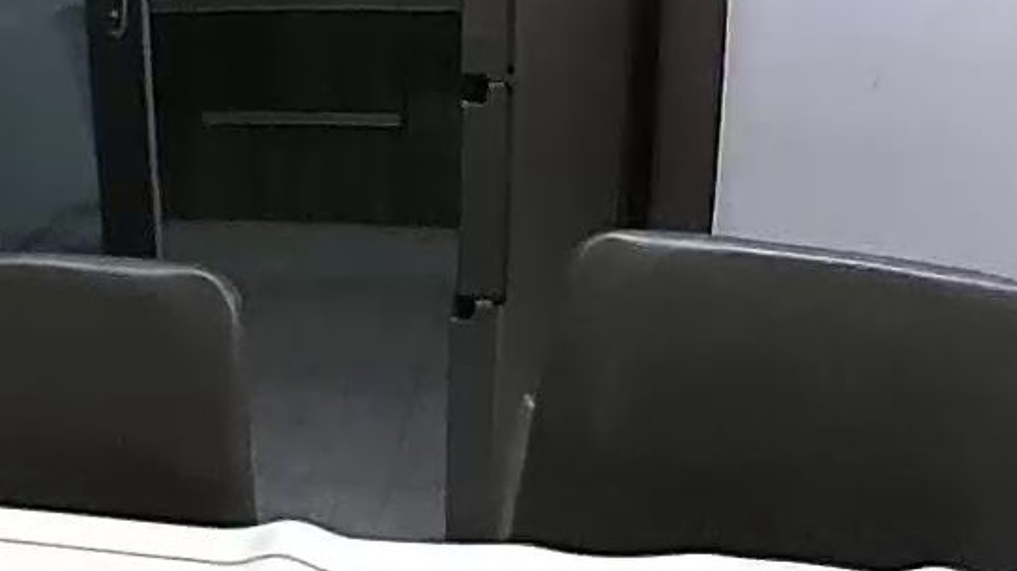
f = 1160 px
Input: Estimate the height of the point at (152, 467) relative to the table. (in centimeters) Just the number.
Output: 0.0
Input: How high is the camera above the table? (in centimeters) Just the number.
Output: 33.1
